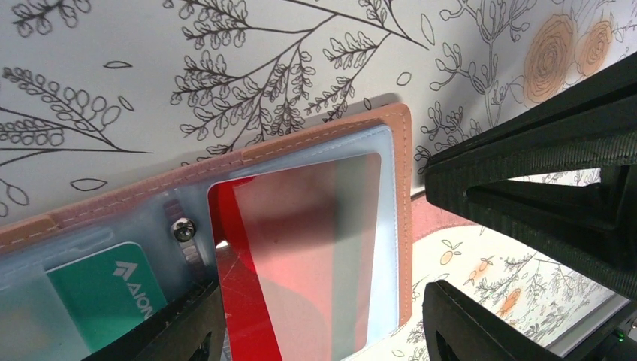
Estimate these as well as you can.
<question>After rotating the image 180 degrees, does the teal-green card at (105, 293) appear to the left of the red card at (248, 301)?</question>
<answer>No</answer>
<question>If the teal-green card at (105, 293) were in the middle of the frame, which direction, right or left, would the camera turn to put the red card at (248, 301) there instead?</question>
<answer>Right</answer>
